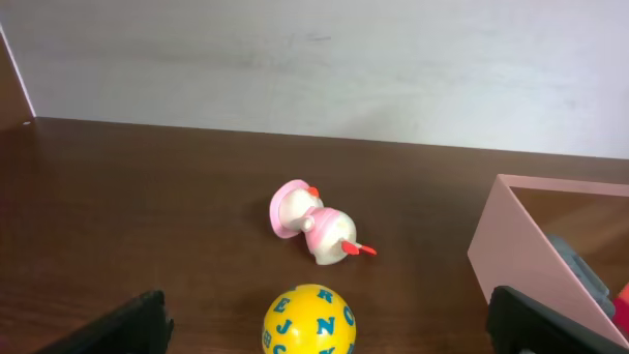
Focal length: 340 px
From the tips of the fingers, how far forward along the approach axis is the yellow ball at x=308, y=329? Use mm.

87 mm.

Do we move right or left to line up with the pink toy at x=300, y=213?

Left.

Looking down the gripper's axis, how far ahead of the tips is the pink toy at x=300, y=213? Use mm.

231 mm.

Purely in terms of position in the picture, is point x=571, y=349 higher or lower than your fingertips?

Lower.

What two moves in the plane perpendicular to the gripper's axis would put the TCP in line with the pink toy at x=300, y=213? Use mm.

33 mm to the left, then 106 mm down.

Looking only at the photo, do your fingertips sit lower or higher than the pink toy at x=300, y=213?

Lower.

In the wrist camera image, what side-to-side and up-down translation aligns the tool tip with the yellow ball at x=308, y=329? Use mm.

15 mm to the left, then 110 mm down.

